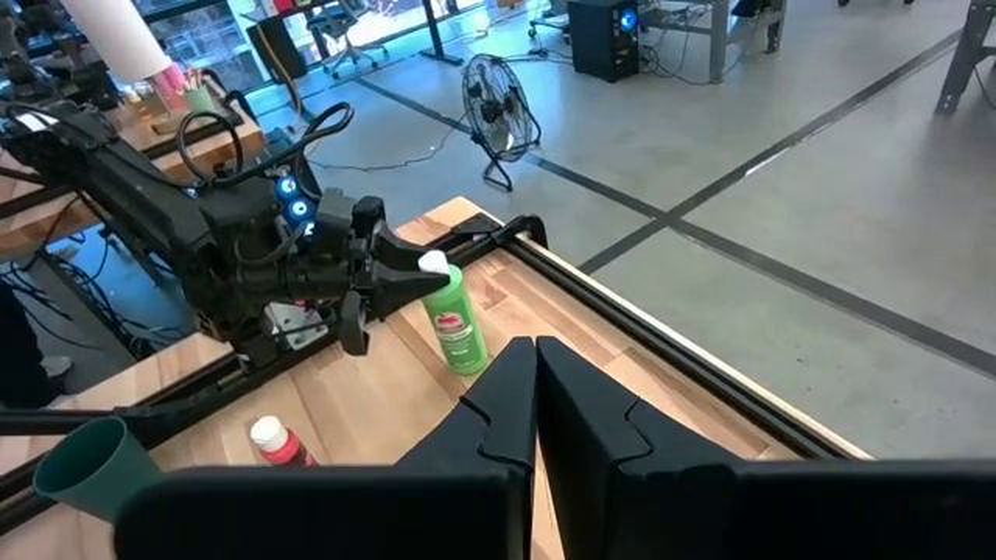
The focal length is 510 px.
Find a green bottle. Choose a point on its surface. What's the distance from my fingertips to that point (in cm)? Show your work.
Where the fingertips would meet: at (544, 363), depth ~ 10.9 cm
Green bottle: at (447, 304), depth ~ 52.7 cm
Forward = object depth - fingertip depth = 52.7 - 10.9 = 41.8 cm
Right of the fingertips ~ -6.0 cm
Down from the fingertips ~ 1.0 cm
Straight-line distance = sqrt(forward**2 + right**2 + down**2) = sqrt(41.8**2 + (-6.0)**2 + 1.0**2) = 42.2 cm
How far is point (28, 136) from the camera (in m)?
0.490
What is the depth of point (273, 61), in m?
4.205
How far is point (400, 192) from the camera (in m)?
2.873
